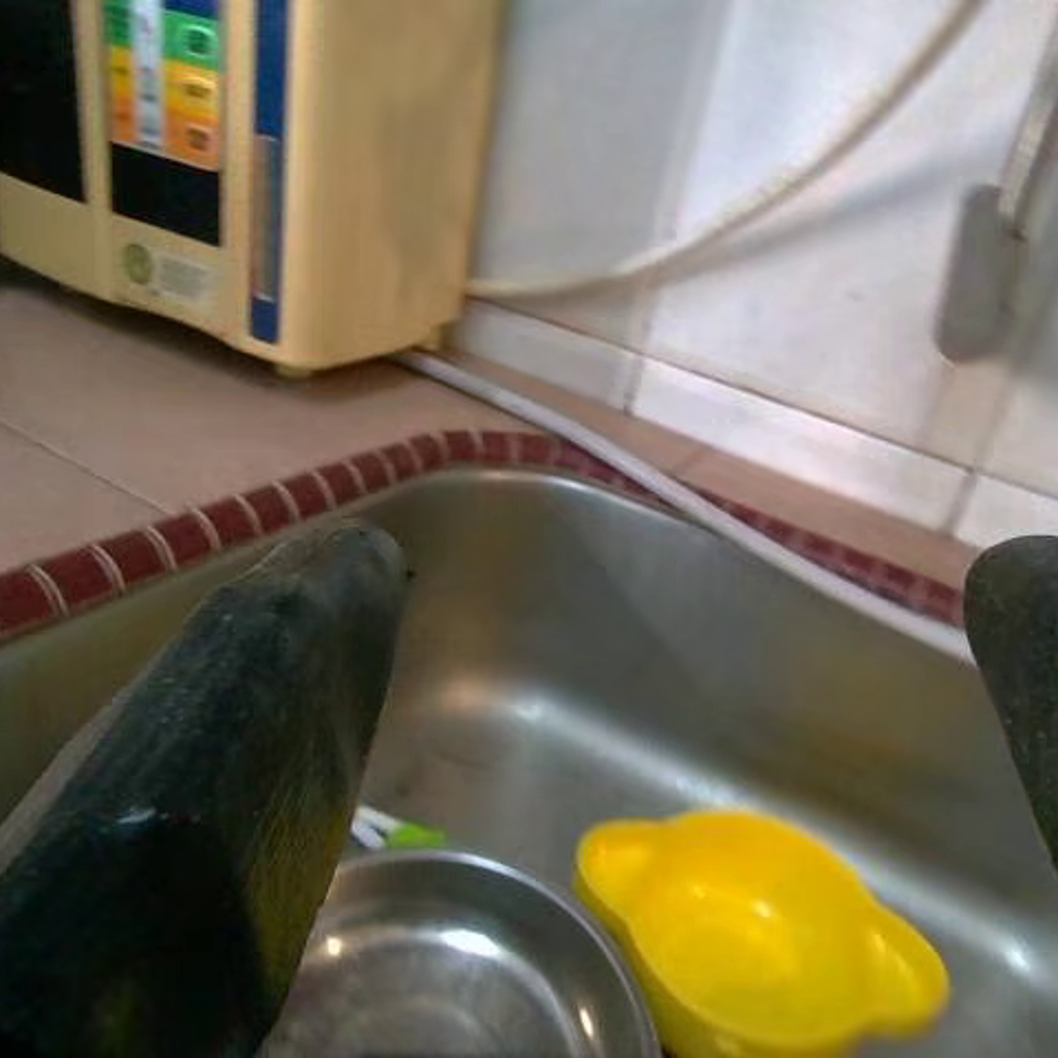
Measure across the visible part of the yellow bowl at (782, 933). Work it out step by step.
True span ≈ 12.4 cm
Edges: (613, 933), (922, 933)
Apparent span = 922 - 613 = 309 px
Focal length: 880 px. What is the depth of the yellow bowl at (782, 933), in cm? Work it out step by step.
Depth = focal length * true span / apparent span = 880 * 12.4 / 309 = 35.3 cm
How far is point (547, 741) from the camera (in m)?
0.448
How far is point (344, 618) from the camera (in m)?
0.079
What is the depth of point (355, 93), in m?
0.371
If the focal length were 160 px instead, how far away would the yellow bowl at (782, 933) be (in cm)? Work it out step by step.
Depth = focal length * true span / apparent span = 160 * 12.4 / 309 = 6.4 cm
